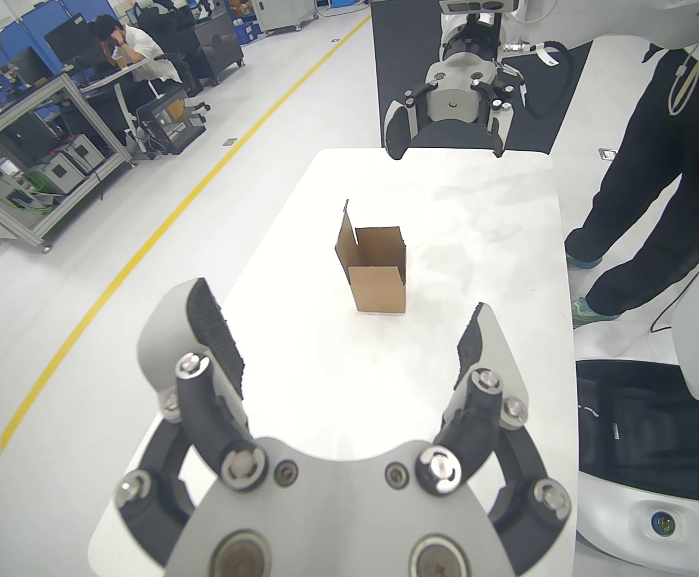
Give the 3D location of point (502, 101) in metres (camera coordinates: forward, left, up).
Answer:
(0.260, -0.170, 0.200)

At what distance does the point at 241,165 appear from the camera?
2.146m

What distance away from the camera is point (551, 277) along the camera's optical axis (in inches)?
16.50

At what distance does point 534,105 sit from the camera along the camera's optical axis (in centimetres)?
92.7

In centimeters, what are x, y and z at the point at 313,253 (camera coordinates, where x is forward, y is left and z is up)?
(55.5, 5.8, 8.1)

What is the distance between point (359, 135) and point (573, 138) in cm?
150.7

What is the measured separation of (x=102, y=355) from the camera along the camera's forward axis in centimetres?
134.9

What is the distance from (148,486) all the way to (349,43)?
4949 mm

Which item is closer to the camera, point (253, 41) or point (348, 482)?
point (348, 482)

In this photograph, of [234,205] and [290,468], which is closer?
[290,468]

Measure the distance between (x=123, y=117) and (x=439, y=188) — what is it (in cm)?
325.1

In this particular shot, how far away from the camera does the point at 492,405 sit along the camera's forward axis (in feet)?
0.245

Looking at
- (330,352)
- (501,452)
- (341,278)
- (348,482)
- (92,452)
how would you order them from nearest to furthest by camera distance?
(348,482) < (501,452) < (330,352) < (341,278) < (92,452)

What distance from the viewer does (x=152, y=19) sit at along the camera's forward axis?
7.714ft

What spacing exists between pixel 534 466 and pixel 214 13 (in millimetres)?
5514

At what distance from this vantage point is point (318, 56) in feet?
11.352

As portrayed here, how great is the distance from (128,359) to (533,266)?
1.723m

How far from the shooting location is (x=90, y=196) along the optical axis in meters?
2.435

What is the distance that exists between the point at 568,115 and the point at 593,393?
2203 millimetres

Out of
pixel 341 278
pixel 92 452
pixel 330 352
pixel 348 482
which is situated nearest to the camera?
pixel 348 482

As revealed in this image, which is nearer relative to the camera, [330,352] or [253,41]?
[330,352]

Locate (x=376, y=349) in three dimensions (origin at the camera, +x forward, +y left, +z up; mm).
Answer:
(416, -57, -92)

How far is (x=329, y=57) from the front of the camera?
10.925 feet
